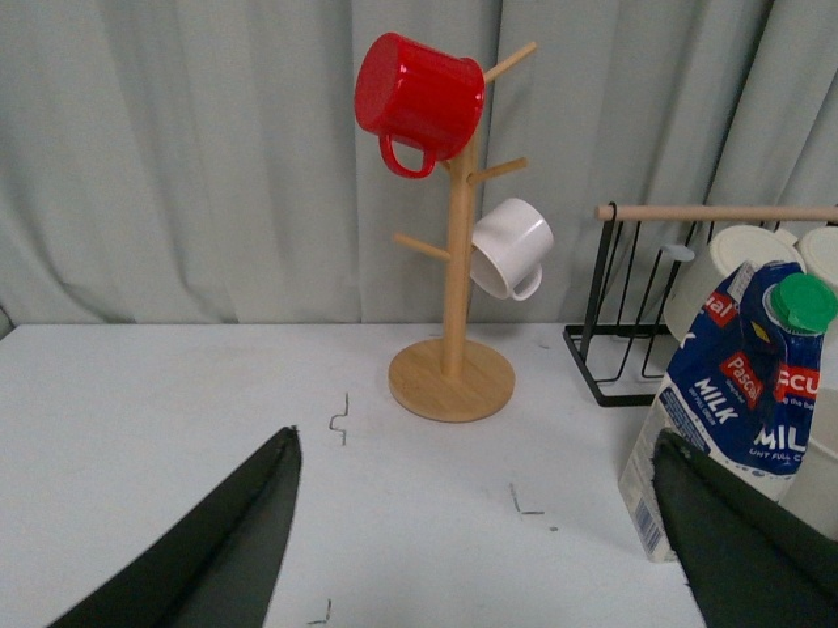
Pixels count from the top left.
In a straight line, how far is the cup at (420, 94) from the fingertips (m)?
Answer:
0.289 metres
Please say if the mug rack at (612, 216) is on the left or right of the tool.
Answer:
right
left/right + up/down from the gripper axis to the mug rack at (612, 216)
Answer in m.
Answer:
0.162 metres right, then 0.080 metres down
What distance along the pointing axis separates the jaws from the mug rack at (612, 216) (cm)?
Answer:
36.9 centimetres
